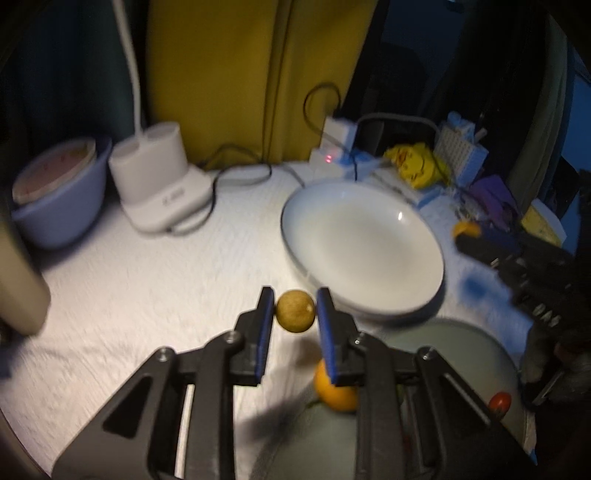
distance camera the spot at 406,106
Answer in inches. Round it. About 18 inches
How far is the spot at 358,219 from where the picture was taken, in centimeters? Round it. About 26 centimeters
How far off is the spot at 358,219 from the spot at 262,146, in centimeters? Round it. About 18 centimeters
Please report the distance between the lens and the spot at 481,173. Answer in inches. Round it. About 16 inches
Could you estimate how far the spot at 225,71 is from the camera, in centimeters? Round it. About 19 centimeters
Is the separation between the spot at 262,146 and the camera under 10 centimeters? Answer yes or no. No
